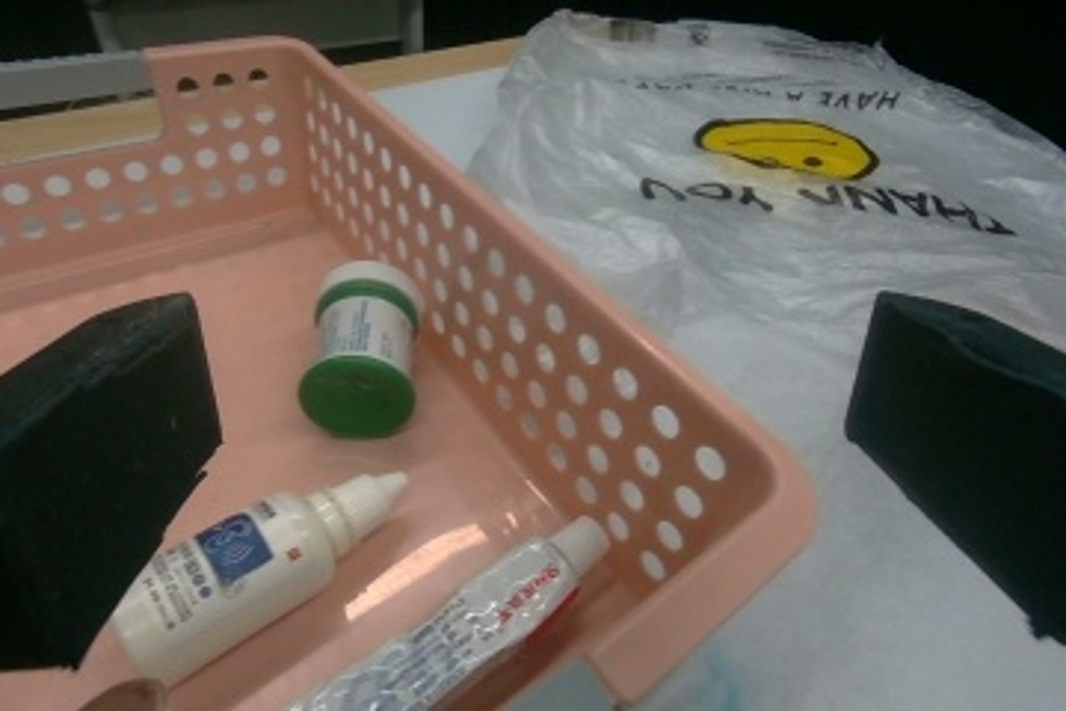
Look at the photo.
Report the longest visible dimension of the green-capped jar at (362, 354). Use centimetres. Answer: 6.4 centimetres
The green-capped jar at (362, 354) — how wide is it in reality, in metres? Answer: 0.031 metres
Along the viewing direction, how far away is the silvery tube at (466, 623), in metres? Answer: 0.170 metres
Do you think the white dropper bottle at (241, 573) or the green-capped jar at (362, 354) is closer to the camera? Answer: the white dropper bottle
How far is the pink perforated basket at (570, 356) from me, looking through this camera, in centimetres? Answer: 18.6 centimetres
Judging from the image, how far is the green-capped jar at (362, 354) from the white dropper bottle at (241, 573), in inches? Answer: 3.0 inches
